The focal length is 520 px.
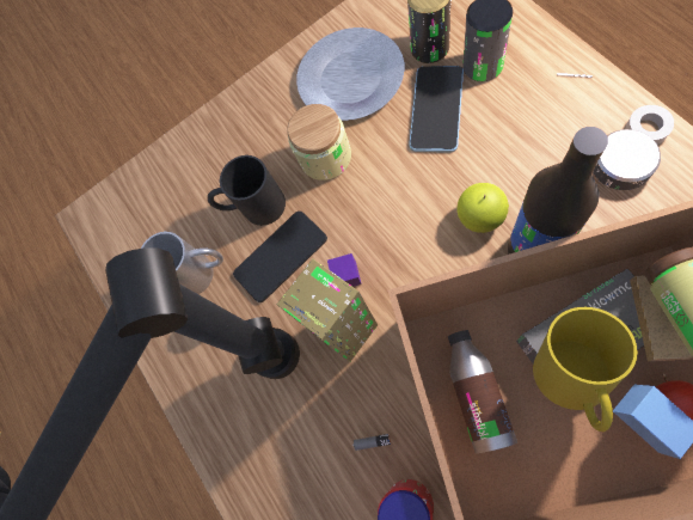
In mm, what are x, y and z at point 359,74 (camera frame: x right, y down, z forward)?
(21, -324, 908)

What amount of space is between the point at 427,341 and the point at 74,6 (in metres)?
2.490

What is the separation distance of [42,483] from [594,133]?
0.595 meters

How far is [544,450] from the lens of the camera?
676mm

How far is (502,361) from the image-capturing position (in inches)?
28.31

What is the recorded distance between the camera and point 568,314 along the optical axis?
58.4cm

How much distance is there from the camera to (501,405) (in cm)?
65.9

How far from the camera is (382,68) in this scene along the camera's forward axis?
901 millimetres

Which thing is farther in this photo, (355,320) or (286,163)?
(286,163)

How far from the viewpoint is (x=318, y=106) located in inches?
31.12

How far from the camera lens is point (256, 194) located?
75.7cm

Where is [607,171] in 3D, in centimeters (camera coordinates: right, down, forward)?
(37.3, -12.6, 74.7)

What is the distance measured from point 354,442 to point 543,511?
253 millimetres

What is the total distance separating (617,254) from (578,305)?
93 mm

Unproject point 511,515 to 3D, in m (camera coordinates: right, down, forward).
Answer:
(0.211, 0.327, 0.658)

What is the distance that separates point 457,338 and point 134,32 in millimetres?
2196

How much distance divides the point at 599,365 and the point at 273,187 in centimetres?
51.0

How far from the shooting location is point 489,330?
73.5 cm

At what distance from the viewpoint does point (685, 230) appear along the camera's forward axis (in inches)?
26.18
